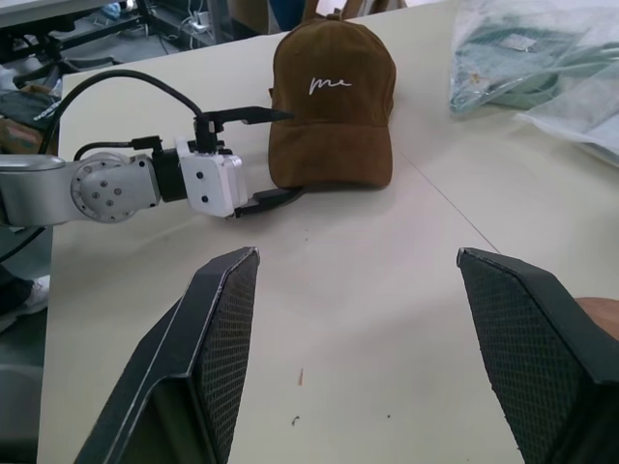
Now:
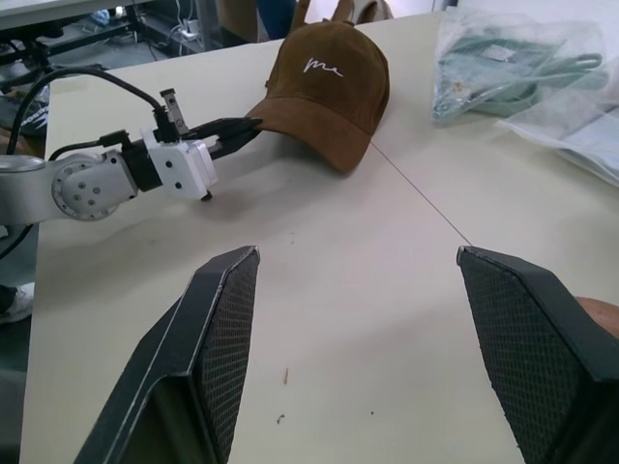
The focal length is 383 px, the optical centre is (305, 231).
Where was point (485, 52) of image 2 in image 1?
[504, 42]
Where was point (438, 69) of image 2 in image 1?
[455, 60]
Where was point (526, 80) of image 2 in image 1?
[547, 71]
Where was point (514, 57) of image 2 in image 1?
[534, 46]
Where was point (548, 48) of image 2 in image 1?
[571, 37]
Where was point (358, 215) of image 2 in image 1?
[373, 212]
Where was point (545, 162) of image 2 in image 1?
[567, 157]
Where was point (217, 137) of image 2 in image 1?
moved
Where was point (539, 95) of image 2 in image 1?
[560, 86]
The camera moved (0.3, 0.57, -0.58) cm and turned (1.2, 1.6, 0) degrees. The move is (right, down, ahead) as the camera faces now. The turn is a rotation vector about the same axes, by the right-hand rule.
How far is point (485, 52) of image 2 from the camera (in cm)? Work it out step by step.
In image 1: (504, 42)
Lens distortion: small
Without the rotation = (504, 42) rotated by (-1.2, -1.6, 0) degrees = (489, 54)
Parallax in x = 489 - 485 = 4 px, too small to triangulate
Estimated depth: about 54.1 cm
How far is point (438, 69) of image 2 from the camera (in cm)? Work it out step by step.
In image 1: (455, 60)
Lens distortion: small
Without the rotation = (455, 60) rotated by (-1.2, -1.6, 0) degrees = (442, 71)
Parallax in x = 442 - 438 = 4 px, too small to triangulate
Estimated depth: about 55.1 cm
